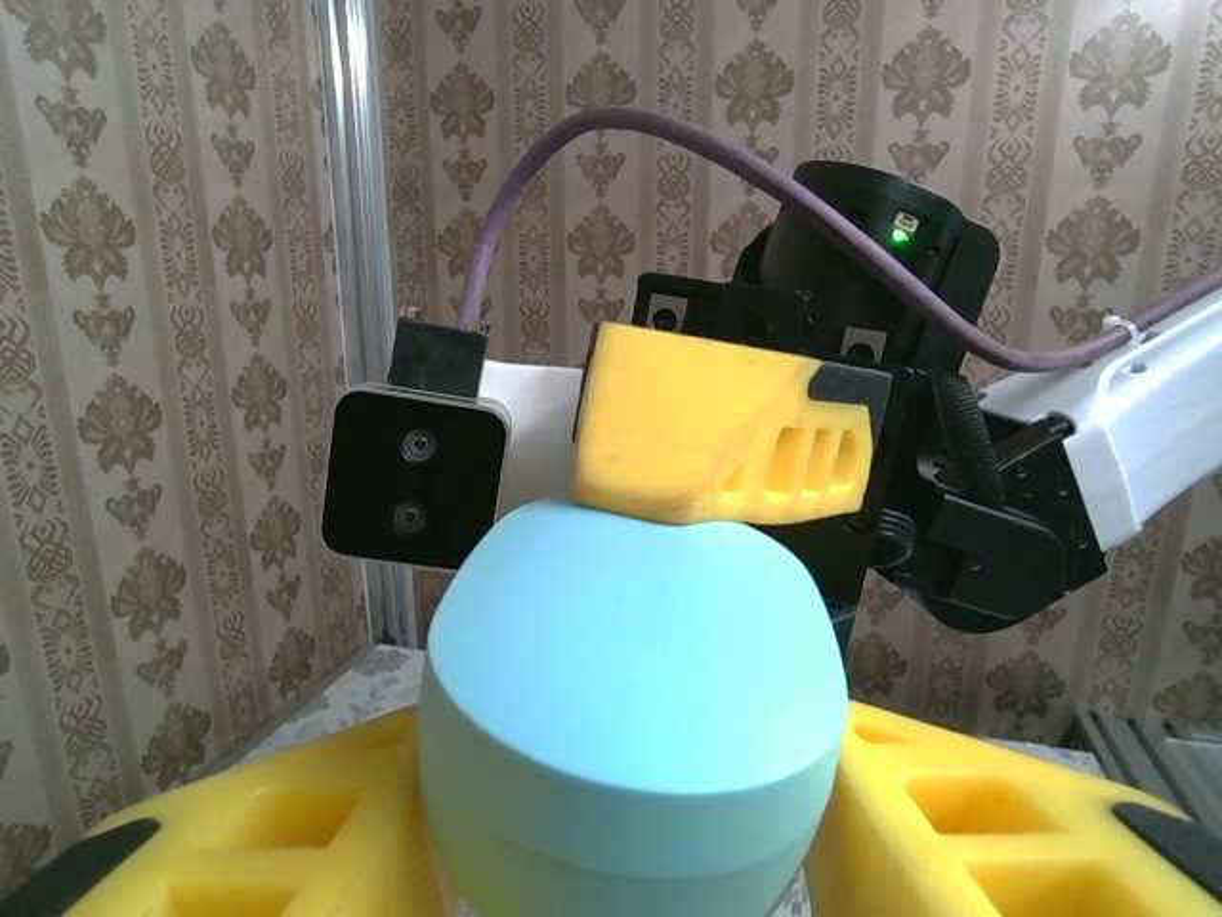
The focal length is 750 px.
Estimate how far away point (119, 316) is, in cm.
53.7
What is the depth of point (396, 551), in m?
0.179
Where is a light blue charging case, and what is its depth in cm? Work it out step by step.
Position in the image: (634, 696)
Opposite edges: (421, 709), (846, 709)
Size in the image = 846 - 421 = 425 px
True size ~ 3.7 cm
Depth = focal length * true size / size in the image = 750 * 3.7 / 425 = 6.5 cm
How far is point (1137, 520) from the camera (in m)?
0.255
